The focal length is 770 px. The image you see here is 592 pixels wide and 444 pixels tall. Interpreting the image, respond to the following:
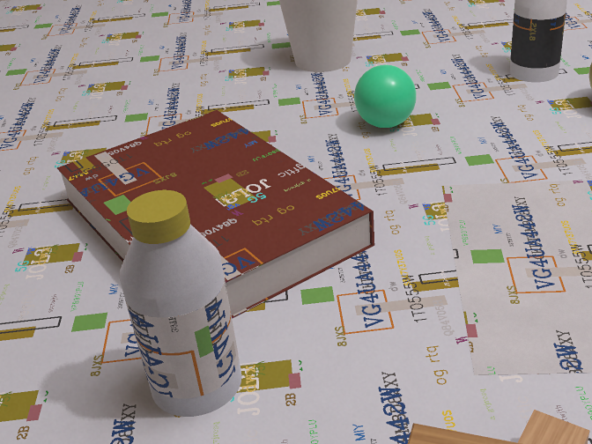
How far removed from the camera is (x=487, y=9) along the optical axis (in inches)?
37.08

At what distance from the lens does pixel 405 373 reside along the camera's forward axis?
1.483 ft

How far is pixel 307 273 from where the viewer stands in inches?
21.00

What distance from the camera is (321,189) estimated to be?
1.868ft

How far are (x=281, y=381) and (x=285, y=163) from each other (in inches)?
8.12

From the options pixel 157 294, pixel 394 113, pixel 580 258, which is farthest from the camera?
pixel 394 113

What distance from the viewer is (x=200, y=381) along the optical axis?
1.399 ft

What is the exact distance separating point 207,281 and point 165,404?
0.294 ft

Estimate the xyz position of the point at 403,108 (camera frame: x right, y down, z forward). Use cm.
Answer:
(9.5, -10.0, 67.7)

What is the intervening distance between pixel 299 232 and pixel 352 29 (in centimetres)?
36.3

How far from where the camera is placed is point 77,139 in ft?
2.430

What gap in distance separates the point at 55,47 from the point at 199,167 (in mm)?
439

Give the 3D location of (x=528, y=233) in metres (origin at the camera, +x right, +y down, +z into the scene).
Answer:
(0.169, 0.009, 0.554)

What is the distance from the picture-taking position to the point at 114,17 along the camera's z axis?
1028 mm

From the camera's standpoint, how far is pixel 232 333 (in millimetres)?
436

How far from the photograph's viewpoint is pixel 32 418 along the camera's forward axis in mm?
451

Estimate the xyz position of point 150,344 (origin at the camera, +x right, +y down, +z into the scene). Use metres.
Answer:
(-0.078, 0.066, 0.414)

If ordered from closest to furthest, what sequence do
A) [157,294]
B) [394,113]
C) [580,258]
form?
[157,294]
[580,258]
[394,113]

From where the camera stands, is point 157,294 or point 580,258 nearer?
point 157,294

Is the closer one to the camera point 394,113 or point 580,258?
point 580,258

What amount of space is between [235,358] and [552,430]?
0.584 feet

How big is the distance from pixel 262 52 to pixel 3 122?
0.951 feet
